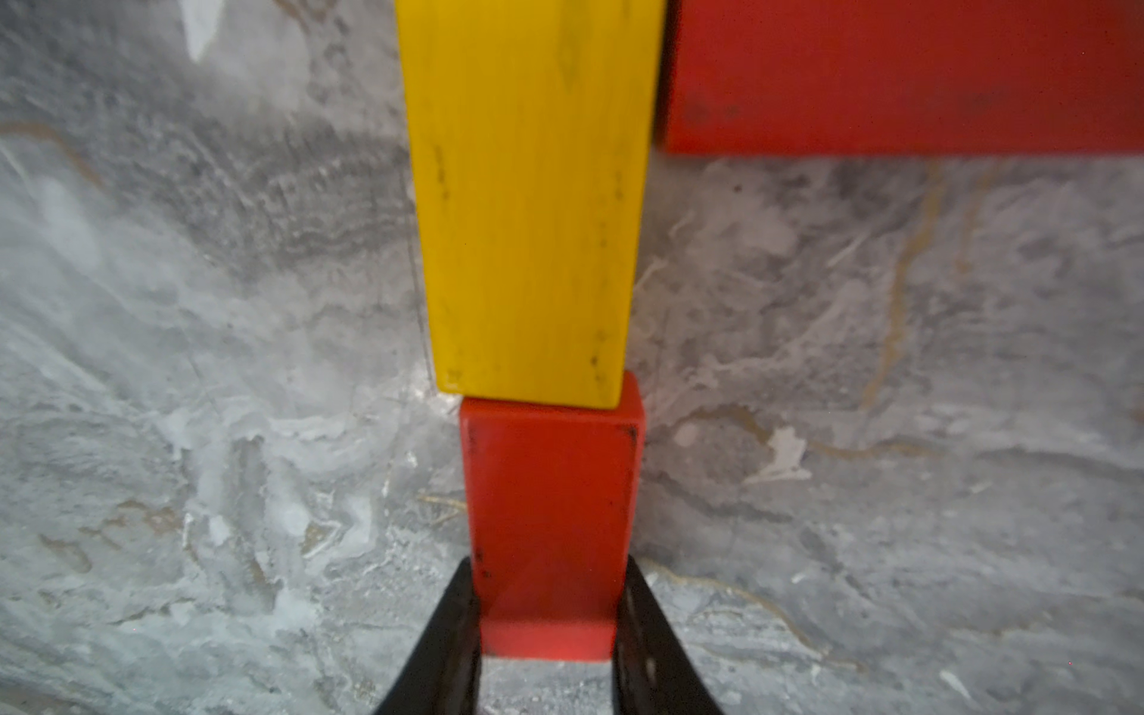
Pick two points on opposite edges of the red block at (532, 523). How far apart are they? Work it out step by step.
Real size ≈ 3.0 cm
Opposite edges: (470, 529), (633, 515)
Size in pixels = √((633 − 470)² + (529 − 515)²) = 164 px
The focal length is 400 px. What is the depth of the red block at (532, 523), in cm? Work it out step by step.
Depth = focal length × real size ÷ size in pixels = 400 × 3.0 ÷ 164 = 7.3 cm
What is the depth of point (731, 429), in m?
0.077
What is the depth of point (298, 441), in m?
0.092
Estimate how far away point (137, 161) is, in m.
0.069
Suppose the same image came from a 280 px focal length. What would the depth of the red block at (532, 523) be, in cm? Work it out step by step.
Depth = focal length × real size ÷ size in pixels = 280 × 3.0 ÷ 164 = 5.1 cm
